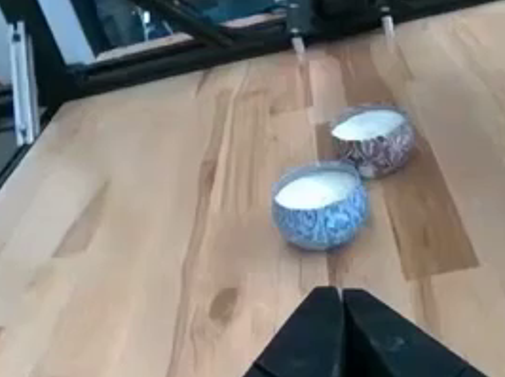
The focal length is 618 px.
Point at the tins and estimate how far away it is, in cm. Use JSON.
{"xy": [327, 205], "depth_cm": 38.2}
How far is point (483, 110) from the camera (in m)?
0.505
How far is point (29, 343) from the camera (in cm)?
39.1
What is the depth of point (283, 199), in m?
0.399
